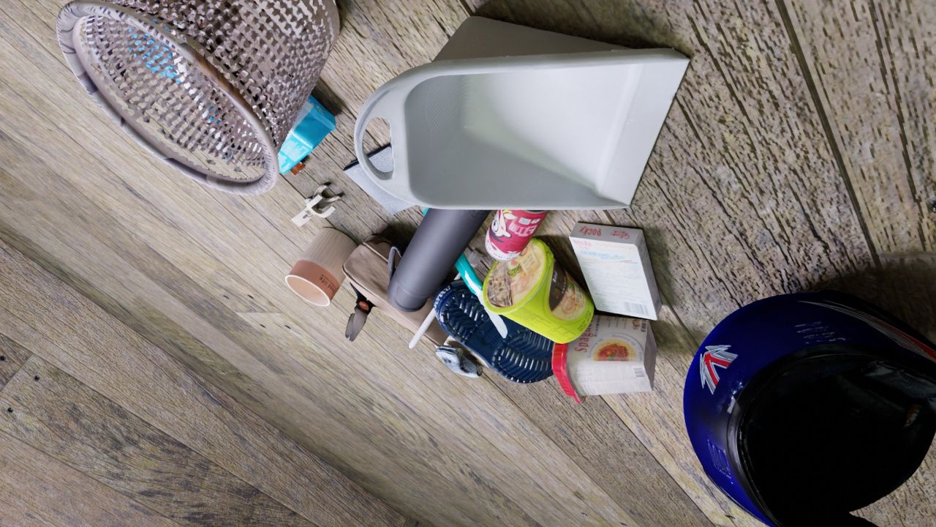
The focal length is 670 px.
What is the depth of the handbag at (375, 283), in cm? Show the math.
Edge pixels: (364, 240), (440, 345)
Actual span parallel to the image plane ≈ 20.3 cm
Apparent span = √((440 − 364)² + (345 − 240)²) = 130 px
Distance = focal length × actual span ÷ apparent span = 670 × 20.3 ÷ 130 = 104.6 cm
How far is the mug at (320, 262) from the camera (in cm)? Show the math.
Edge pixels: (346, 234), (302, 299)
Actual span parallel to the image plane ≈ 13.1 cm
Apparent span = √((346 − 302)² + (299 − 234)²) = 78 px
Distance = focal length × actual span ÷ apparent span = 670 × 13.1 ÷ 78 = 112.5 cm
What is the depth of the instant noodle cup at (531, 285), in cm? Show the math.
Edge pixels: (499, 260), (568, 343)
Actual span parallel to the image plane ≈ 14.3 cm
Apparent span = √((568 − 499)² + (343 − 260)²) = 108 px
Distance = focal length × actual span ÷ apparent span = 670 × 14.3 ÷ 108 = 88.7 cm
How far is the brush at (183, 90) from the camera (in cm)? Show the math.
Edge pixels: (114, 33), (240, 150)
Actual span parallel to the image plane ≈ 22.9 cm
Apparent span = √((240 − 114)² + (150 − 33)²) = 172 px
Distance = focal length × actual span ÷ apparent span = 670 × 22.9 ÷ 172 = 89.2 cm
